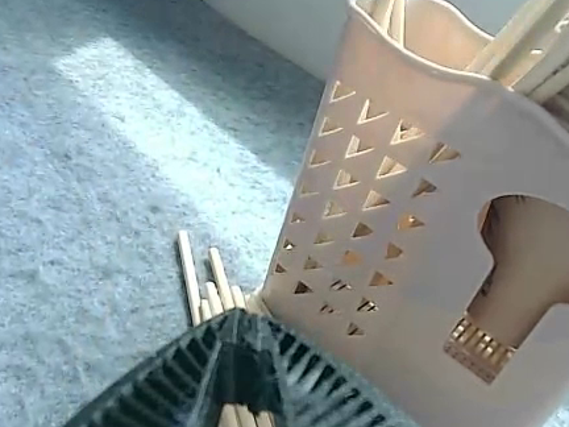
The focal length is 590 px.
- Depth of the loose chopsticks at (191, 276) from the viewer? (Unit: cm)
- 30.4 cm
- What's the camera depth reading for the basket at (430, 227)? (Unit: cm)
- 22.2 cm
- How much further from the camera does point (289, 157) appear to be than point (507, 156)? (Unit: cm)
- 25.3 cm
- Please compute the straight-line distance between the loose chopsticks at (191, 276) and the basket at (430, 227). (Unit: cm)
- 13.4 cm
